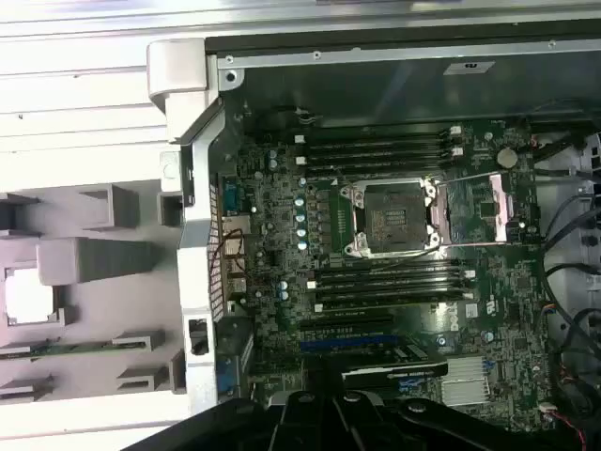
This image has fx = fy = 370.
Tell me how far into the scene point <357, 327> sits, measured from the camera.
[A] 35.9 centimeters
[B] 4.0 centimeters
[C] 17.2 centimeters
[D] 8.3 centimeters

A

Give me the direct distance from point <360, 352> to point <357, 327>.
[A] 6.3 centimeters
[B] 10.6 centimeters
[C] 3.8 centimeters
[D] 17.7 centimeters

C

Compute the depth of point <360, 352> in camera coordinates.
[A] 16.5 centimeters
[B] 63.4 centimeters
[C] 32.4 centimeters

C

